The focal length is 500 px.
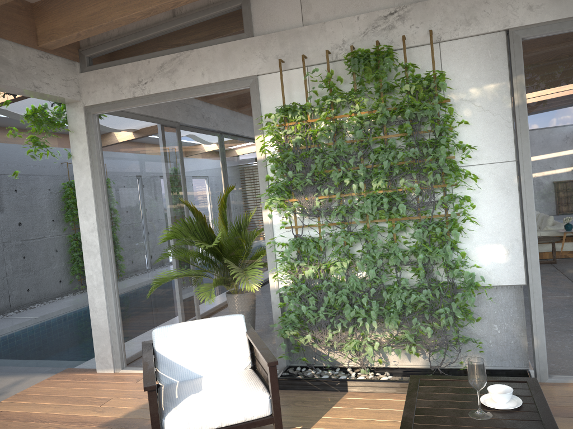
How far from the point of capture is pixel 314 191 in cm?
406

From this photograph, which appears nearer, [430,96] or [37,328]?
[430,96]

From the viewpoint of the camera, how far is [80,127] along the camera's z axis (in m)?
4.86

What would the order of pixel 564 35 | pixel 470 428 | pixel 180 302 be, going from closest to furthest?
pixel 470 428 < pixel 564 35 < pixel 180 302

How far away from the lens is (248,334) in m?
3.56

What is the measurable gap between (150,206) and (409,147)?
2.47m

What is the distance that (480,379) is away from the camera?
2433 millimetres

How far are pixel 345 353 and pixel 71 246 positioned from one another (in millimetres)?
7721

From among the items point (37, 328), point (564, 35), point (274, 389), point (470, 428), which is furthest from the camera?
point (37, 328)

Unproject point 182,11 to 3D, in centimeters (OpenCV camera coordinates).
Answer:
(-95, -184, 449)

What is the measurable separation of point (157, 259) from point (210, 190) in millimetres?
881

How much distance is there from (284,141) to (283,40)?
2.83 ft

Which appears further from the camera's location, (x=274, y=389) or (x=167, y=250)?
(x=167, y=250)

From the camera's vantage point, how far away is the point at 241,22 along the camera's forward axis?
14.2 ft

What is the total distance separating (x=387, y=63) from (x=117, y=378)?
12.3ft

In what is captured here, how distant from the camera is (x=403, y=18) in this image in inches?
152

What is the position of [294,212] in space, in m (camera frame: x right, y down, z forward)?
(0.07, -0.02, 4.12)

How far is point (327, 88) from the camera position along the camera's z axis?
13.0 ft

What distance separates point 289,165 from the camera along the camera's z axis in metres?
4.12

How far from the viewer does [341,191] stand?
398cm

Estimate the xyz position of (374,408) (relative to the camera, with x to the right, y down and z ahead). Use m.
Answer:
(0.64, 1.40, 3.58)

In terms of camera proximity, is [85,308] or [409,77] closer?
[409,77]

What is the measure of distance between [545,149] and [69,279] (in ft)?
30.8
